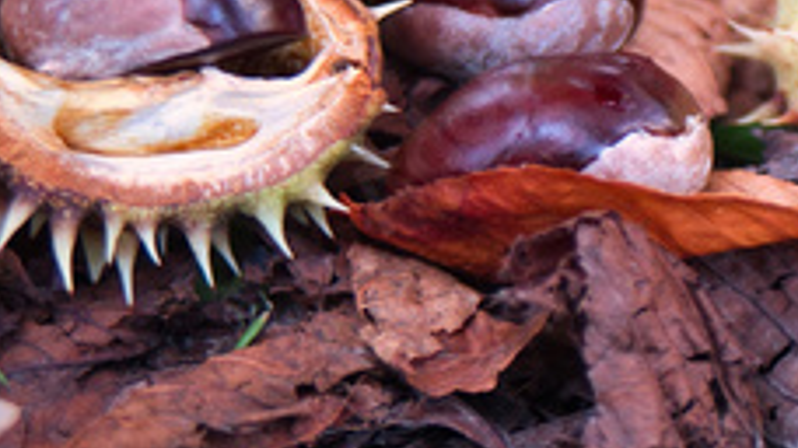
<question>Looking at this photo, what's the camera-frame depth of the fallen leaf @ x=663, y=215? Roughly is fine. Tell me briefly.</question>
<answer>The depth is 207 millimeters.</answer>
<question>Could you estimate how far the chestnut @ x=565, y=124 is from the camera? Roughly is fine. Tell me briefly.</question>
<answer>The camera is 209 millimeters from the chestnut @ x=565, y=124.</answer>
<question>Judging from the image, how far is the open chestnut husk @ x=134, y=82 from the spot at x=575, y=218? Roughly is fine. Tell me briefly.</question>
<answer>Looks like 49 millimeters.</answer>
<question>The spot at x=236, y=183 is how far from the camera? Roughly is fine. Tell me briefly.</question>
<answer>It's roughly 204 millimeters from the lens.</answer>
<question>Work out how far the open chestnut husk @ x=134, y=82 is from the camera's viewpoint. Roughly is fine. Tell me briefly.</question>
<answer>The open chestnut husk @ x=134, y=82 sits about 207 millimeters away.</answer>
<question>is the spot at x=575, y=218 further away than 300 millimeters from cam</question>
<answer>no</answer>
